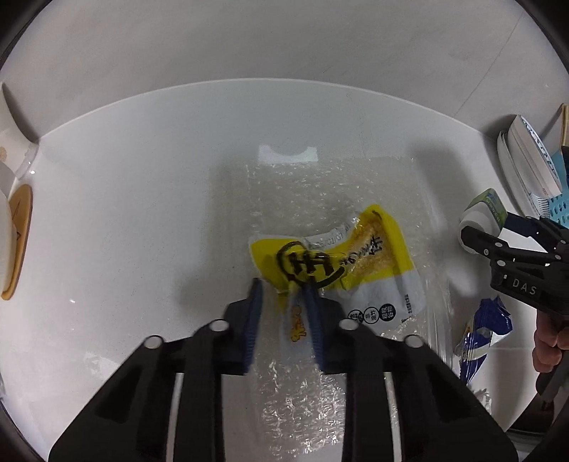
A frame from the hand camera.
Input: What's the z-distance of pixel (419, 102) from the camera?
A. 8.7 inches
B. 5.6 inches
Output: A.
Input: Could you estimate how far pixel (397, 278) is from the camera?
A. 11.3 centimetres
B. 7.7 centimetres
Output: A.
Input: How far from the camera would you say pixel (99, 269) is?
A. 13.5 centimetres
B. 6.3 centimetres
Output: A.
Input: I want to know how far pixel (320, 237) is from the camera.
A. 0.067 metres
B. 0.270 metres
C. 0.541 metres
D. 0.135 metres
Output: D.
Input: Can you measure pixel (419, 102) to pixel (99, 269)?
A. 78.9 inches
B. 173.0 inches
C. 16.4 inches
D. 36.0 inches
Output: C.
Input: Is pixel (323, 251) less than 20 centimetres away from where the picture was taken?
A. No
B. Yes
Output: B.
